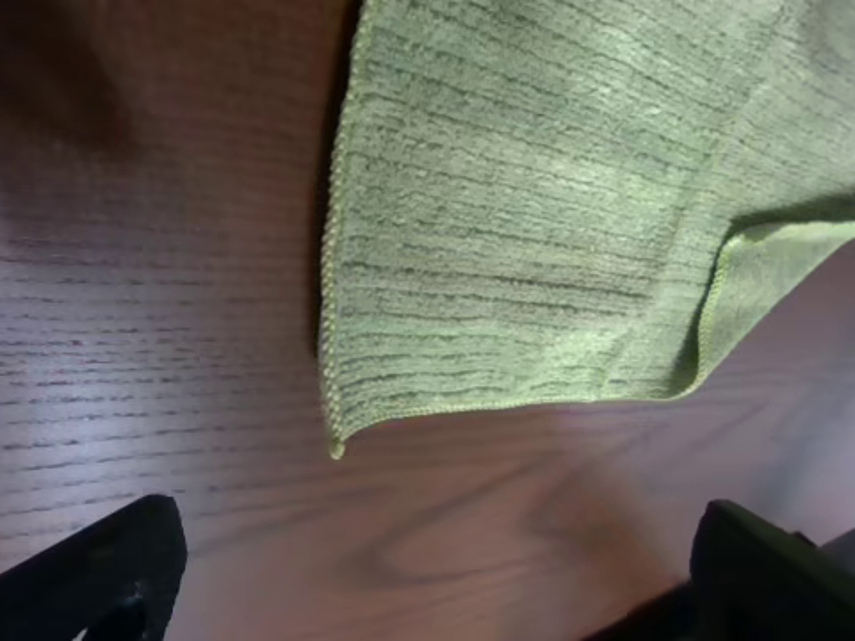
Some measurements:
* **the cloth @ (611, 159) forward offset from the fingertips along the gripper's pointing direction:** 13.1 cm
* **tool-frame up/down offset to the cloth @ (611, 159):** up: 3.5 cm
* **left or right from the fingertips to the cloth @ (611, 159):** right
